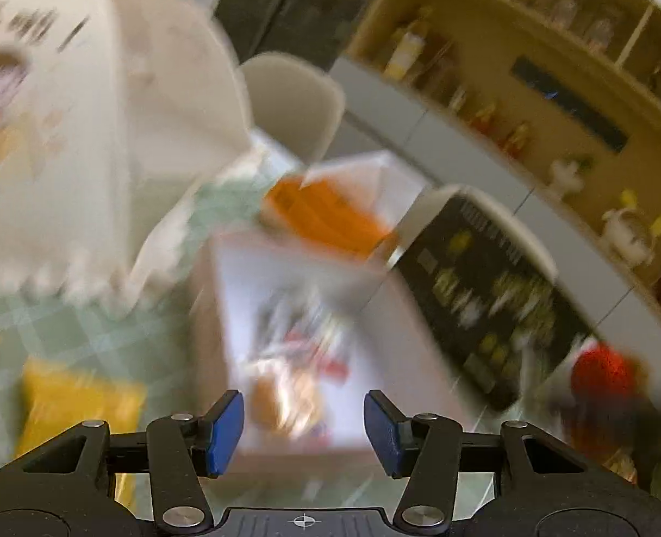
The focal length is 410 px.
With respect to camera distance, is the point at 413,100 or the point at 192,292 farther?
the point at 413,100

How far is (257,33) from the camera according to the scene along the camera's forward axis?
61.76 inches

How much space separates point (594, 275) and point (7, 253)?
1301mm

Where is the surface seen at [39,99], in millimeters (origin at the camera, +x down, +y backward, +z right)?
(-144, -246, -231)

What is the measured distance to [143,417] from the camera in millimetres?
236

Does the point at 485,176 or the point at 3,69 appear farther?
the point at 485,176

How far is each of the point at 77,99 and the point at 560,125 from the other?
1.420m

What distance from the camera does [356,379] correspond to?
14.57 inches

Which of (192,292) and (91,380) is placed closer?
(91,380)

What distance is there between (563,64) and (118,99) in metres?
1.446

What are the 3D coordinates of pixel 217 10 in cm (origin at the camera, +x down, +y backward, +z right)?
(-130.0, -166.8, -52.9)

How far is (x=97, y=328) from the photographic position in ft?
0.879

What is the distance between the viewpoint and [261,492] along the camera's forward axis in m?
0.237

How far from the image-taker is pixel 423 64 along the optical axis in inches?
53.96

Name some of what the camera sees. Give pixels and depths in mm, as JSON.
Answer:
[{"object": "red plush toy", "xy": [606, 376], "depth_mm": 334}, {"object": "pink box", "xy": [410, 376], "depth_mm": 369}, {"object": "black gift box", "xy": [481, 289], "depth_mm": 460}, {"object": "wrapped golden cake", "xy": [280, 404], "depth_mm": 267}, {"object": "orange tissue pack", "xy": [323, 213], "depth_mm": 466}]

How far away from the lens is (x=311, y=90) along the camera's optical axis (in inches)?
41.44

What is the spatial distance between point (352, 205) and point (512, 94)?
45.58 inches

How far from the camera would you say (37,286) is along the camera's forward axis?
0.260 m
